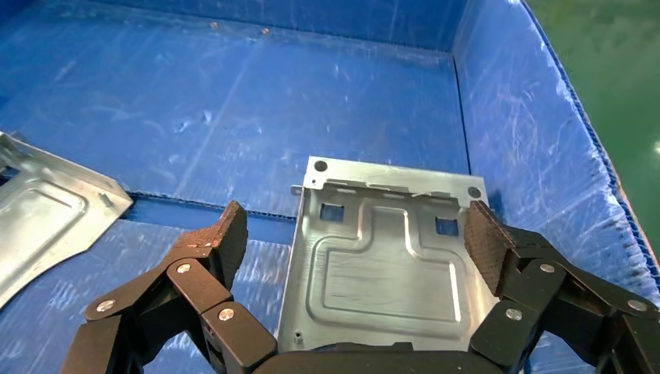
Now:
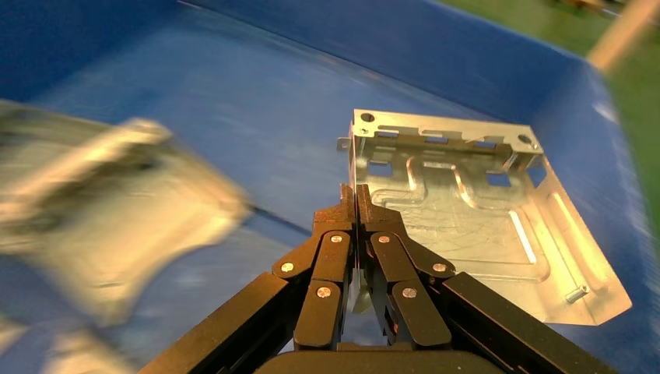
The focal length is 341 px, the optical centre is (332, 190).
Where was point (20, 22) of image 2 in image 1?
out of view
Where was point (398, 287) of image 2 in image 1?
on the gripper
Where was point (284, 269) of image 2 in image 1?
on the gripper
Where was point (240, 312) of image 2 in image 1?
on the gripper
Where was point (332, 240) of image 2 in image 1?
on the gripper
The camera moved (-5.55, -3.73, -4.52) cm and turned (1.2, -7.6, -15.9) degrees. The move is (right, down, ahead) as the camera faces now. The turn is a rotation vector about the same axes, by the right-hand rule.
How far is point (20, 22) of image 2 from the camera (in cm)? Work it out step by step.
Same point in image 1: out of view, so can't triangulate
Depth by eye ≈ 25.7 cm
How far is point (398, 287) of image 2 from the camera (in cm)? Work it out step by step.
Same point in image 1: it moves with the camera, so can't triangulate
Depth by eye ≈ 9.1 cm
